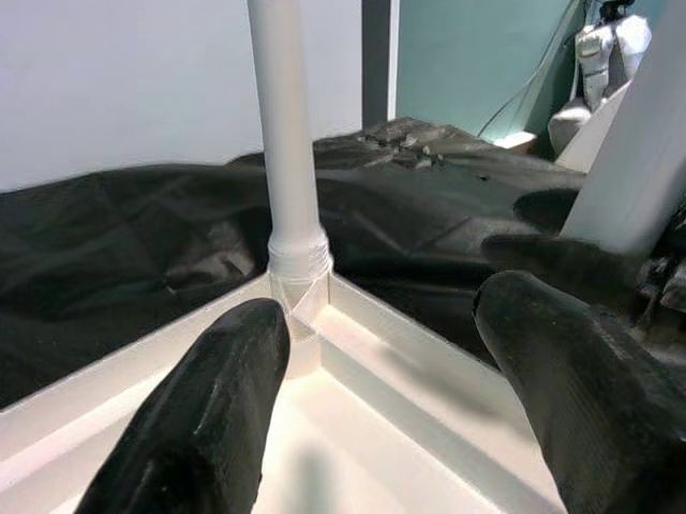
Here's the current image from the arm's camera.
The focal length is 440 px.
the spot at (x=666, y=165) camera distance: 0.157 metres.
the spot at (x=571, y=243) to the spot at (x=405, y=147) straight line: 0.571 metres.
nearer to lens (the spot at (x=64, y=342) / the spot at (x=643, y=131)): The spot at (x=643, y=131).
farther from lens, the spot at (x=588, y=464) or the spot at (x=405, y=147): The spot at (x=405, y=147).
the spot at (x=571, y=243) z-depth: 0.185 metres.
